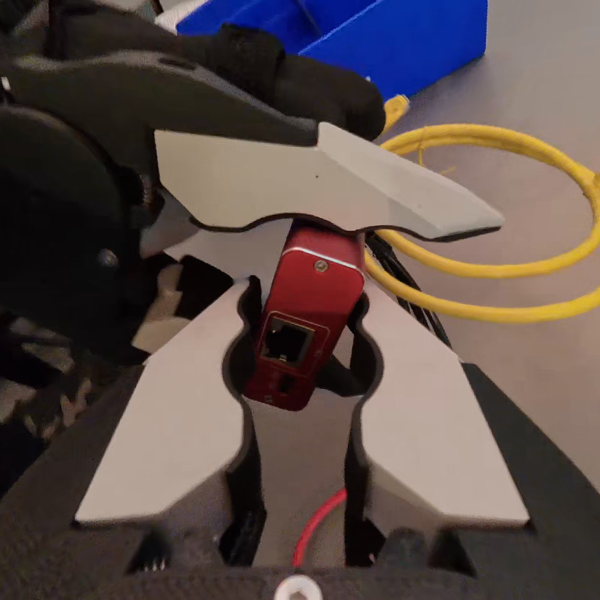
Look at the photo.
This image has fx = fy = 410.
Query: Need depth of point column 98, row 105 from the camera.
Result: 10.1 cm
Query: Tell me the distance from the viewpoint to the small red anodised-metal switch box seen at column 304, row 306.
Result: 11.7 cm
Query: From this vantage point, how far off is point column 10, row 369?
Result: 51.6 cm
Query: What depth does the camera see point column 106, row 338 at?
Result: 14.9 cm
